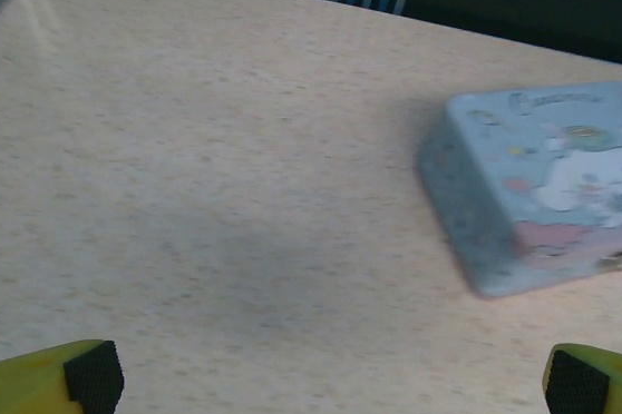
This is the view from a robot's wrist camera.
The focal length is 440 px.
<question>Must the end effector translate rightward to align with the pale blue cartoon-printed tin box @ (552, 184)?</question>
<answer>yep</answer>
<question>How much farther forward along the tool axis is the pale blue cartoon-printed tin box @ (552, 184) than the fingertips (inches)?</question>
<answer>7.1 inches in the pointing direction.</answer>
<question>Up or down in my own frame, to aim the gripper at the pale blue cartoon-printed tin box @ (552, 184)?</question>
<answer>Move down.</answer>
